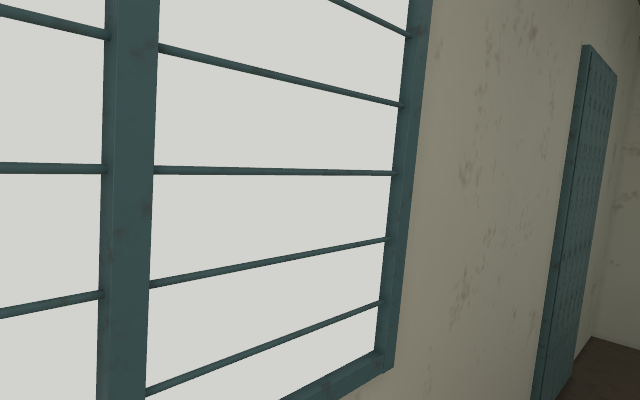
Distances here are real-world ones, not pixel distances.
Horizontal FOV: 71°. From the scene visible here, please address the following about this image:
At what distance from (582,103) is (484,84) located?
1.186m

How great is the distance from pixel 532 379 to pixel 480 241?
4.456 ft

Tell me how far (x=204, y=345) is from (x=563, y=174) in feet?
7.153

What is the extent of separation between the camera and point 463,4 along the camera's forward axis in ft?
3.916

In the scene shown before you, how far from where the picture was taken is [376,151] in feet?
3.174

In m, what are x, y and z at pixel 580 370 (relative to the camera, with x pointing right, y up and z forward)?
(1.876, -1.228, 3.224)

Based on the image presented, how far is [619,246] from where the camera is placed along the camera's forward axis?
374.8 cm

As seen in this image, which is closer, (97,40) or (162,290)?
(97,40)

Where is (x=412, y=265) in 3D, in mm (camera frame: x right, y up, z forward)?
(244, -173, 1181)

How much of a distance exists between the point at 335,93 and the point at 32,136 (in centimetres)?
51.1

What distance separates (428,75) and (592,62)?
162.4 centimetres

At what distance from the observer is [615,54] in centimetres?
293.4

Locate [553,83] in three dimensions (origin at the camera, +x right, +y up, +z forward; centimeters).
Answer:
(101.2, 50.5, 194.0)

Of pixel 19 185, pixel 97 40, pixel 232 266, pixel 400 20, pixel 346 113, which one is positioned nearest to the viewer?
pixel 19 185

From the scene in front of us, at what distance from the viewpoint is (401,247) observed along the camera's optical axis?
104.1 cm

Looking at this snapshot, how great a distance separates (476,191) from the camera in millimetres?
1446

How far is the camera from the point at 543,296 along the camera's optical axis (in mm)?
2352

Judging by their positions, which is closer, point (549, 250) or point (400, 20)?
point (400, 20)

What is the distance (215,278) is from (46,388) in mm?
248

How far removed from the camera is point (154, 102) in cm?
53.4

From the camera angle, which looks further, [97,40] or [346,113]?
[346,113]

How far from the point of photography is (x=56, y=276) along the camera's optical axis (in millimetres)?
510

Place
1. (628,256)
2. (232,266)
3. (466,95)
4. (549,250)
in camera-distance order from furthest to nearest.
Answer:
(628,256) > (549,250) > (466,95) > (232,266)
